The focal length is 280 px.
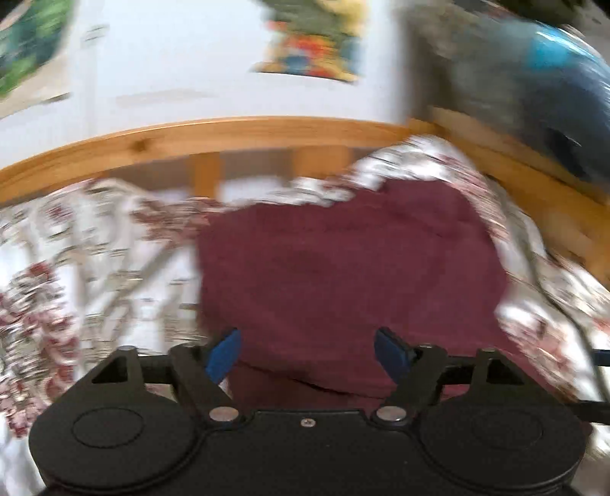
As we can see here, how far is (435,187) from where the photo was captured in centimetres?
43.4

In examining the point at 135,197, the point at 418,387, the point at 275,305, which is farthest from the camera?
the point at 135,197

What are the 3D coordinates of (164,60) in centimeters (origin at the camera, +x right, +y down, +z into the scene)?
(-24.5, -34.4, 34.6)

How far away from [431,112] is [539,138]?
0.35 metres

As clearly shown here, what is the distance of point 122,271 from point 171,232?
0.09m

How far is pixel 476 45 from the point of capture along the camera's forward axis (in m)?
0.36

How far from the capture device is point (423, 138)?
1.649 feet

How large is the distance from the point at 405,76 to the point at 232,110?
44.6 cm

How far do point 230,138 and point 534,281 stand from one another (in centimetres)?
55.2

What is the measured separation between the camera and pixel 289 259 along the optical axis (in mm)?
329

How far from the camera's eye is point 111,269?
0.990ft

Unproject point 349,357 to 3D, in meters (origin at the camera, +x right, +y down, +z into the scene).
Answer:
(0.041, 0.094, 0.275)

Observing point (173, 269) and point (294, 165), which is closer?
point (173, 269)

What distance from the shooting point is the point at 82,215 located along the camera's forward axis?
291mm

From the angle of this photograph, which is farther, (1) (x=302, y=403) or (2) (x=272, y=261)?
(2) (x=272, y=261)

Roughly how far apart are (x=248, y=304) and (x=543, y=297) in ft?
1.39

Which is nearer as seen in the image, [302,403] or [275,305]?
[302,403]

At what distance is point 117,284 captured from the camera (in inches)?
10.23

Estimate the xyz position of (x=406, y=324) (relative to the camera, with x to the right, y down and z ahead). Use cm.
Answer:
(11.2, 7.0, 31.0)

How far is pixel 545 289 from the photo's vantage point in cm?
33.4

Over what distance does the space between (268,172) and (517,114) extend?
49.7 cm

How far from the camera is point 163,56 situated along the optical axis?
341 mm

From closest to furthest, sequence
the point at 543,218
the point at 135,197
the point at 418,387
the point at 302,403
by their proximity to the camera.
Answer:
the point at 418,387 → the point at 302,403 → the point at 135,197 → the point at 543,218
